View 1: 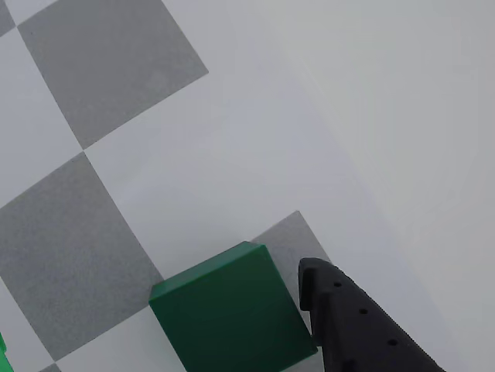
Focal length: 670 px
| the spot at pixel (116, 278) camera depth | 19.5cm |
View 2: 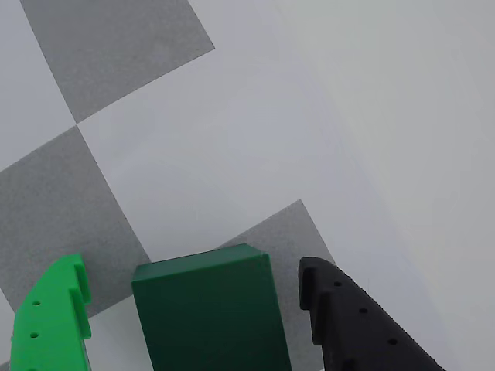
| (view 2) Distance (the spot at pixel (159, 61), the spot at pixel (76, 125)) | 2.6cm |
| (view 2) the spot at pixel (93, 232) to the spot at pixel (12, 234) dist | 1.9cm |
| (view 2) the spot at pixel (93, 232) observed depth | 16.3cm |
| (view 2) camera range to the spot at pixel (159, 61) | 16.5cm |
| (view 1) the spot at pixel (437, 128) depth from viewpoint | 19.9cm |
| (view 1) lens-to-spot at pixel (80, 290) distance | 19.5cm |
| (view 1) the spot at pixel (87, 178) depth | 19.7cm |
